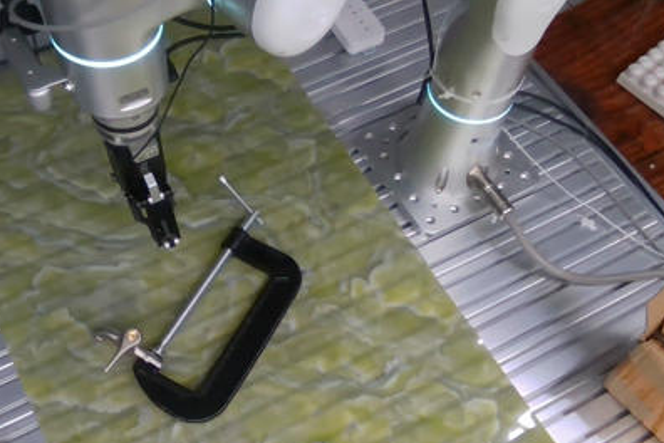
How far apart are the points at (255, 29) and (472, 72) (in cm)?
46.9
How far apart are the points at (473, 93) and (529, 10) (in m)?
0.148
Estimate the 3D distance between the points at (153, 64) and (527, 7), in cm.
46.1
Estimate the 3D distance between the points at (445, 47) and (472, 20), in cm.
7.2
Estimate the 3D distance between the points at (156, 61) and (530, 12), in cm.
46.6
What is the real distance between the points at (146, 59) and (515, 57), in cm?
51.8
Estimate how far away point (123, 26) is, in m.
0.647
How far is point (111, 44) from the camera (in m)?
0.660
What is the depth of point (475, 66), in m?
0.999
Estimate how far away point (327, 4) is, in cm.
64.3
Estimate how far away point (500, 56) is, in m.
0.975
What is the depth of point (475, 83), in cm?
102.1
